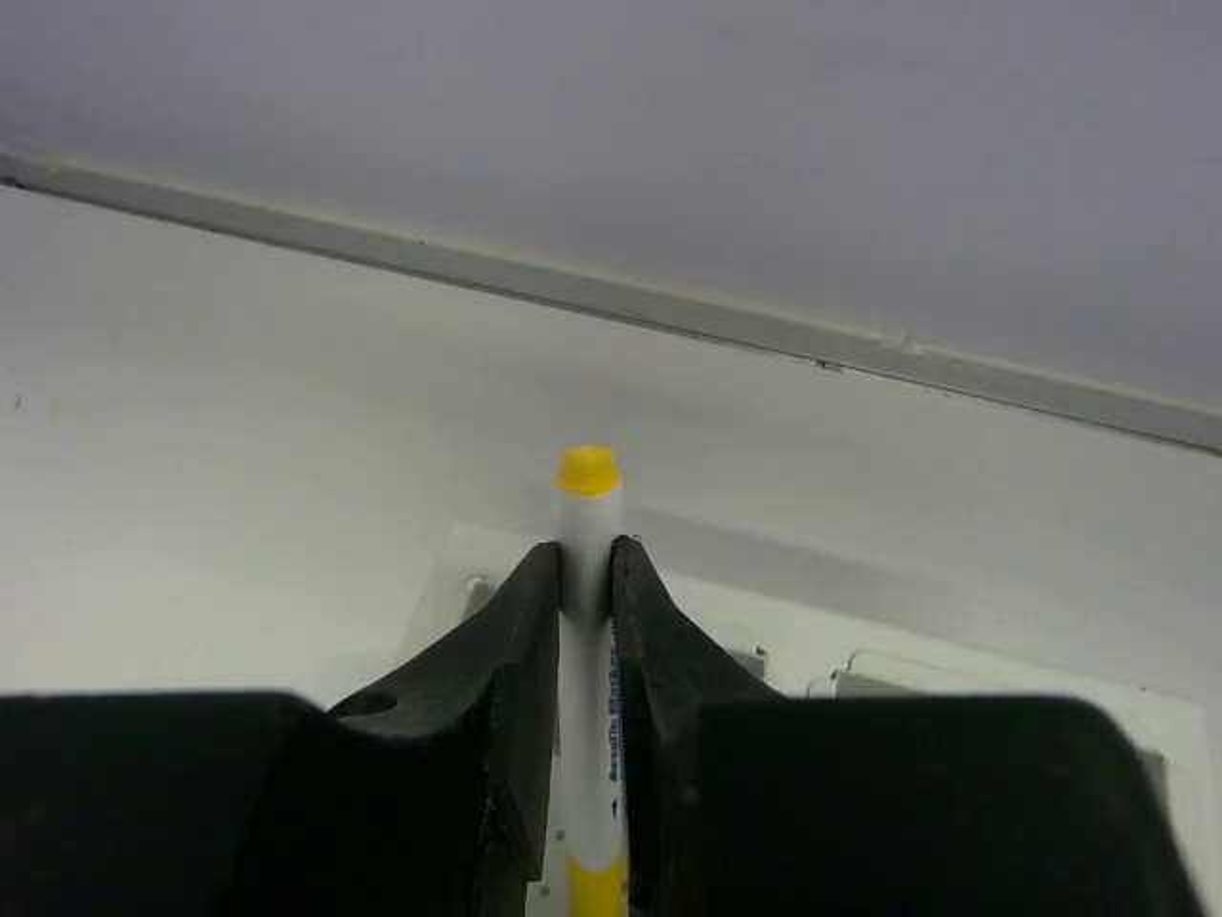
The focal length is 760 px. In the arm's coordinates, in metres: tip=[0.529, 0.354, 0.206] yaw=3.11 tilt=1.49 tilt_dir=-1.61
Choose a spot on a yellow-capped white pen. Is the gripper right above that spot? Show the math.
Yellow-capped white pen: pixel (585, 503)
Spot straight below the gripper: (588, 561)
Error right in the image: about 0.000 m
Error up in the image: about 0.002 m
Image right, in the arm's axes = (cos(yaw), sin(yaw)) = (cos(3.11), sin(3.11)) = (-1.000, 0.032)
Image up, in the arm's axes = (-sin(yaw), cos(yaw)) = (-0.032, -1.000)
Move = error right * image right + error up * image up = 0.000 * (-1.000, 0.032) + 0.002 * (-0.032, -1.000) = (0.000, -0.002) m
New position = tip + move = (0.529, 0.354) + (0.000, -0.002) = (0.529, 0.352) m
Distance to move = sqrt(0.000^2 + (-0.002)^2) = 0.002 m
Lined up (within 0.02 m)? 0.002 < 0.02, so yes
